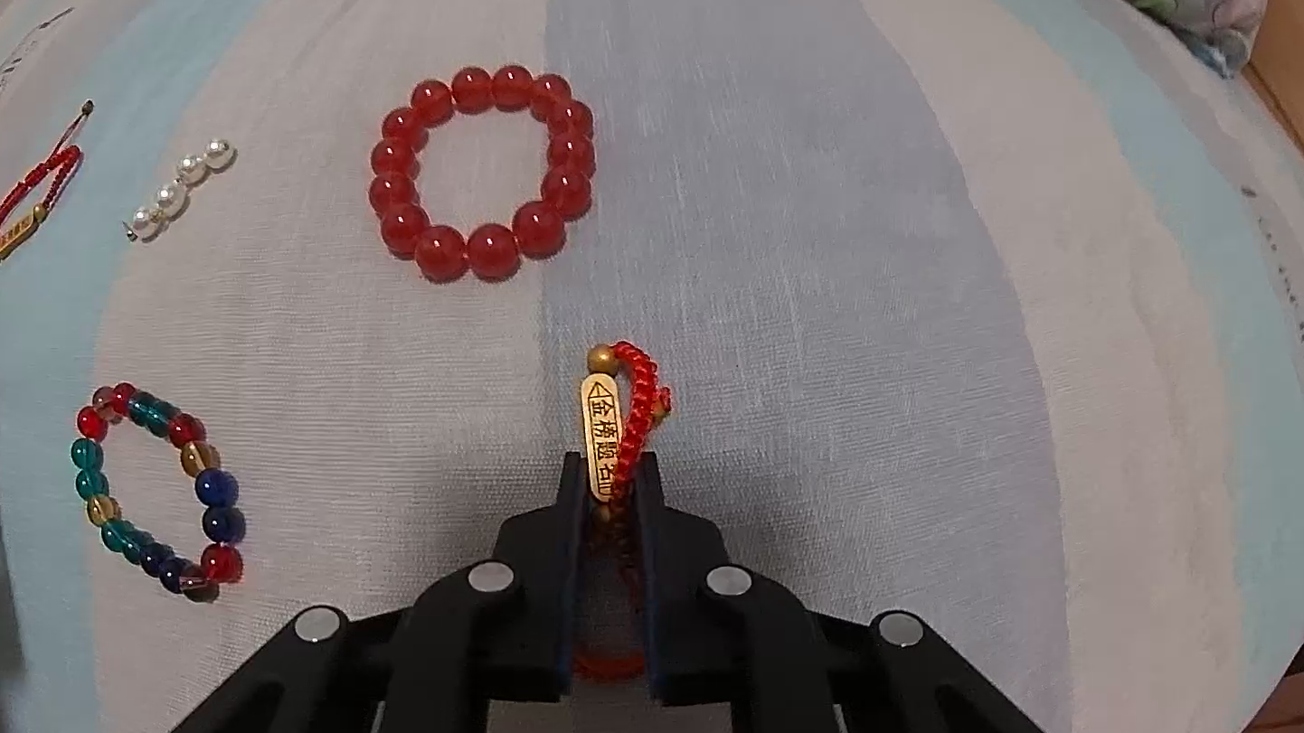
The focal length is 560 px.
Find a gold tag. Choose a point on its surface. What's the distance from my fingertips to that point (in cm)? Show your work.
Where the fingertips would meet: pixel (619, 489), depth ≈ 12.9 cm
Gold tag: pixel (606, 425), depth ≈ 12.1 cm
Forward = object depth - fingertip depth = 12.1 - 12.9 = -0.8 cm
Right of the fingertips ≈ -0.3 cm
Down from the fingertips ≈ -1.7 cm
Total distance = √(forward² + right² + down²) = √((-0.8)² + (-0.3)² + (-1.7)²) = 1.9 cm
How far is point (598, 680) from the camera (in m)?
0.102
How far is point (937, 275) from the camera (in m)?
0.149
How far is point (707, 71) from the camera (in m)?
0.180
